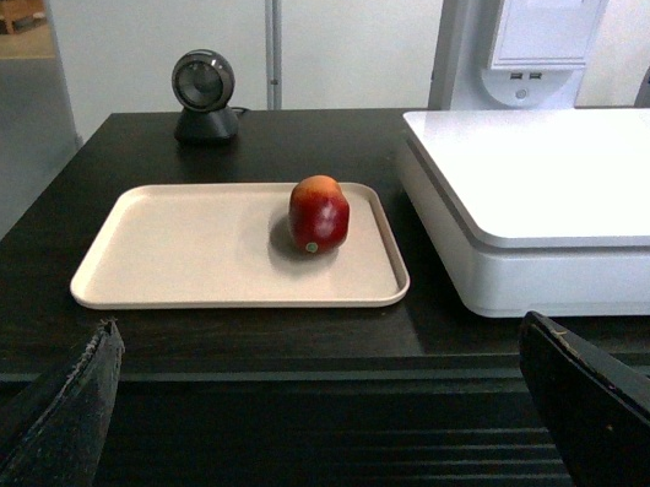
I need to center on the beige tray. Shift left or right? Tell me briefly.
Left, no doubt.
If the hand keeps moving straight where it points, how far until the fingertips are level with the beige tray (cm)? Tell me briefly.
Approximately 34 centimetres.
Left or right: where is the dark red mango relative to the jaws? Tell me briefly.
Should be right.
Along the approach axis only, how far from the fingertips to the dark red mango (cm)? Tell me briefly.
Around 33 centimetres forward.
